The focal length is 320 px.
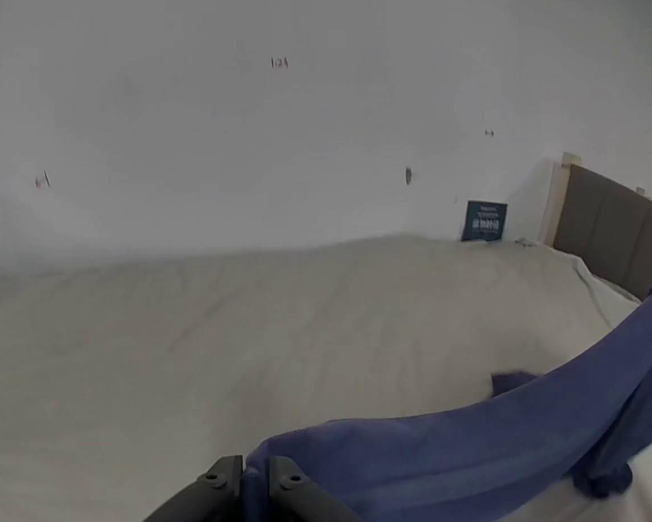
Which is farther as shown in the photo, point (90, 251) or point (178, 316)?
point (90, 251)

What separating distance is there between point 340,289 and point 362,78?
0.522m

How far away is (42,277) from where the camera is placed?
0.626m

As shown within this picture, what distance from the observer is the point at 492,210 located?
0.972 m

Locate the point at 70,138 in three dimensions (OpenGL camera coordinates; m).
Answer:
(-0.600, 0.344, -0.589)

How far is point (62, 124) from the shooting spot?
0.568 metres

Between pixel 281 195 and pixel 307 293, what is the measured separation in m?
0.314

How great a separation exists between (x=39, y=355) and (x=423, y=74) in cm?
104.9

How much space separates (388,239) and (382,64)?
46.3 cm

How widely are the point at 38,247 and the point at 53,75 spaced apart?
1.612 feet

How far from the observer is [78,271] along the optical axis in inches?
25.95

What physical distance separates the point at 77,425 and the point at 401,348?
46.5cm

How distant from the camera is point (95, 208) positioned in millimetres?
679

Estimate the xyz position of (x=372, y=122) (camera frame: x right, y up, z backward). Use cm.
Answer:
(12.8, 35.1, -77.9)

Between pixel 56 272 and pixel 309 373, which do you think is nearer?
pixel 309 373

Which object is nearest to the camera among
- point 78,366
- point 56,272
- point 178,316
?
point 78,366

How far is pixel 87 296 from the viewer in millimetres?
542

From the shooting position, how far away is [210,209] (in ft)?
2.521

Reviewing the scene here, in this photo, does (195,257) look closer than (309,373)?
No

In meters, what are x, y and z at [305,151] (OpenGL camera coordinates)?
(-0.041, 0.271, -0.771)

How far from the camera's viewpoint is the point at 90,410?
0.294 metres

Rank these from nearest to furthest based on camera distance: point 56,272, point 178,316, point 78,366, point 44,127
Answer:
point 78,366 < point 178,316 < point 44,127 < point 56,272

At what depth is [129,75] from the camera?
58.1 centimetres
